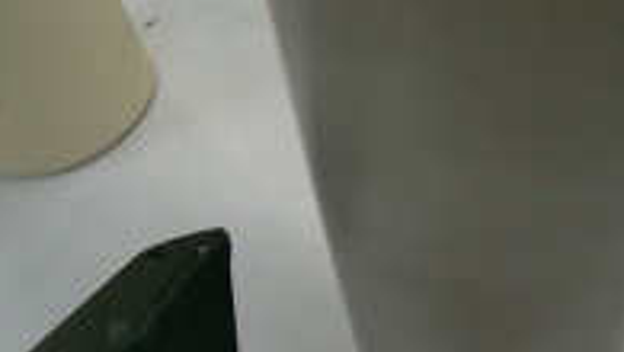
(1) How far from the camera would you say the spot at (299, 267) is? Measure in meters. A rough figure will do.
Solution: 0.23
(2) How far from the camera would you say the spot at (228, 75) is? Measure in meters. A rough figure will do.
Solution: 0.30
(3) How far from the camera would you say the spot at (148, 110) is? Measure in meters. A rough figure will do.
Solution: 0.29
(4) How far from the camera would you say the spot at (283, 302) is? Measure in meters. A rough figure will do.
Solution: 0.23
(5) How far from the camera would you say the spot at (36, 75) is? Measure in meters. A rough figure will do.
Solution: 0.25
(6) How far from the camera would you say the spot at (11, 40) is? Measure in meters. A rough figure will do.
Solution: 0.24
